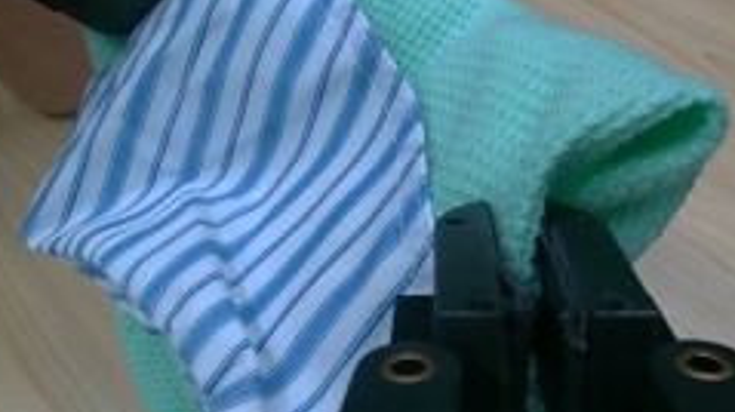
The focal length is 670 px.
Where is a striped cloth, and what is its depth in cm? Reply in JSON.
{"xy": [235, 204], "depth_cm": 14.3}
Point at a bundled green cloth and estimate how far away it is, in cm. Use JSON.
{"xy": [564, 124], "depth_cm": 9.8}
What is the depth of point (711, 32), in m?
0.30
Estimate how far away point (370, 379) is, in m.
0.07
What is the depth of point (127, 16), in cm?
14.5
